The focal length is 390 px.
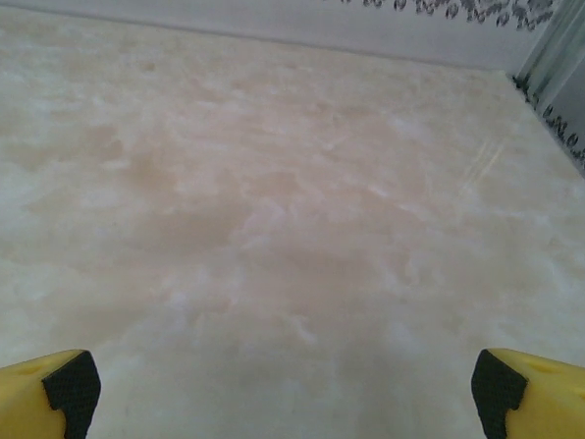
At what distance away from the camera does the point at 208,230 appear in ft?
0.739

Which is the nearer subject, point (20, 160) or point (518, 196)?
point (20, 160)

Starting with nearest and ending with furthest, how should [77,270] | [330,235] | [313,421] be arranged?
[313,421], [77,270], [330,235]

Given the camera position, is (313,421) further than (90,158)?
No

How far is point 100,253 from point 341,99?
24.0 cm

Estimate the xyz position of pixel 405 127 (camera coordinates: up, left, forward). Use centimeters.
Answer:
(7.9, -9.7, 33.2)

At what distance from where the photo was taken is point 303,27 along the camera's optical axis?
431mm

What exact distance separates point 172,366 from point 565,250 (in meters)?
0.257

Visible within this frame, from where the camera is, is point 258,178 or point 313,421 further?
point 258,178

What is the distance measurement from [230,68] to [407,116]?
0.548ft

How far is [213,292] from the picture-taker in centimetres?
19.9

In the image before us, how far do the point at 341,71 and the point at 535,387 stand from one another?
1.178 feet

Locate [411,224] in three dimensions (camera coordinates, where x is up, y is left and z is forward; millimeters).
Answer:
(-3, -78, 254)

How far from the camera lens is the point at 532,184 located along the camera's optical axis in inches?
11.97

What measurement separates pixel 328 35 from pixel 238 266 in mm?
331

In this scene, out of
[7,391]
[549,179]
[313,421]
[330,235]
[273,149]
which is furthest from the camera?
[549,179]

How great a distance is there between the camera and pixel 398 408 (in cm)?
17.3

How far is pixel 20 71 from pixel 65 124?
86 millimetres

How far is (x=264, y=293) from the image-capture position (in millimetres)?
203

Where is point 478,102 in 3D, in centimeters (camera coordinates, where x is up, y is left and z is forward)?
(11.5, -18.3, 38.2)

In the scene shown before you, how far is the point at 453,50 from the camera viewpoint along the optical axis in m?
0.454

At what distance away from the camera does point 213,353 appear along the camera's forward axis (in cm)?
17.7

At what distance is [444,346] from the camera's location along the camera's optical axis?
19.8 centimetres
